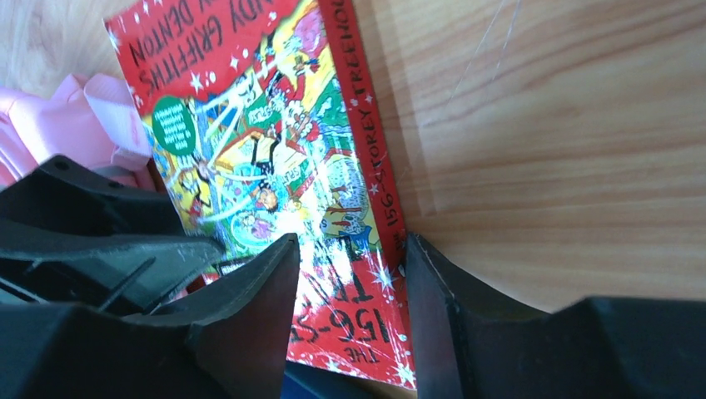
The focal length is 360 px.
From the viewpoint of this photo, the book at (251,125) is fifteen centimetres away.
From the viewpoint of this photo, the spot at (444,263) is ten centimetres away.
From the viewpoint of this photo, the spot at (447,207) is thirteen centimetres away.
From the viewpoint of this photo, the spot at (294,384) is twenty-two centimetres away.
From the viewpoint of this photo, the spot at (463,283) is nine centimetres away.
